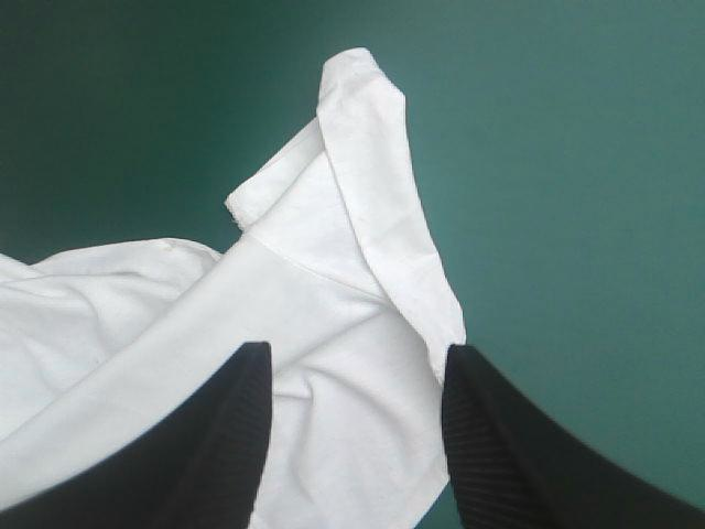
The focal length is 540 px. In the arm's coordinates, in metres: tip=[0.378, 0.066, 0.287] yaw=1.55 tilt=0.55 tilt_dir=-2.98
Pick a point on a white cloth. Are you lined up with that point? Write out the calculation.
White cloth: pixel (332, 276)
Spot straight below the gripper: (388, 353)
Gap right in the image ≈ -0.034 m
Gap up in the image ≈ 0.046 m
Image right, in the arm's axes = (cos(yaw), sin(yaw)) = (cos(1.55), sin(1.55)) = (0.021, 1.000)
Image up, in the arm's axes = (-sin(yaw), cos(yaw)) = (-1.000, 0.021)
Move = gap right × image right + gap up × image up = -0.034 × (0.021, 1.000) + 0.046 × (-1.000, 0.021) = (-0.047, -0.033) m
New position = tip + move = (0.378, 0.066) + (-0.047, -0.033) = (0.331, 0.033) m
Distance to move = √((-0.047)² + (-0.033)²) = 0.057 m
Lined up (within 0.02 m)? 0.057 ≥ 0.02, so no
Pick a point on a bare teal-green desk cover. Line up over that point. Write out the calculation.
Bare teal-green desk cover: pixel (556, 112)
Spot straight below the gripper: (388, 353)
Gap right in the image ≈ 0.102 m
Gap up in the image ≈ 0.148 m
Image right, in the arm's axes = (cos(yaw), sin(yaw)) = (cos(1.55), sin(1.55)) = (0.021, 1.000)
Image up, in the arm's axes = (-sin(yaw), cos(yaw)) = (-1.000, 0.021)
Move = gap right × image right + gap up × image up = 0.102 × (0.021, 1.000) + 0.148 × (-1.000, 0.021) = (-0.146, 0.105) m
New position = tip + move = (0.378, 0.066) + (-0.146, 0.105) = (0.232, 0.171) m
Distance to move = √((-0.146)² + 0.105²) = 0.180 m
Lined up to begin with (within 0.02 m)? 0.180 ≥ 0.02, so no
